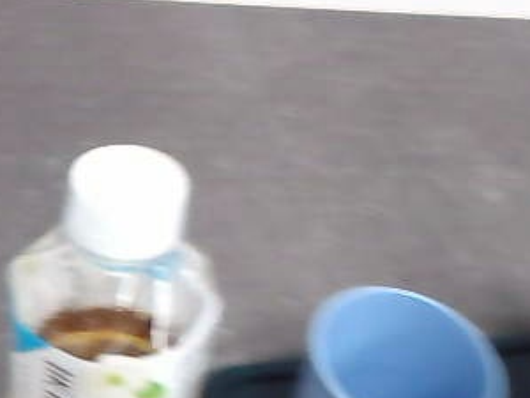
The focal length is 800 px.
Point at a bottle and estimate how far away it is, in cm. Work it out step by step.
Position in the image: (115, 301)
Edges: (11, 376), (200, 378)
Size in the image = √((200 - 11)² + (378 - 376)²) = 189 px
True size ≈ 5.8 cm
Depth = focal length × true size / size in the image = 800 × 5.8 / 189 = 24.6 cm
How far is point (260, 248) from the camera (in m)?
0.53
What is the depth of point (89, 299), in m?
0.23
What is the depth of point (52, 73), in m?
0.61
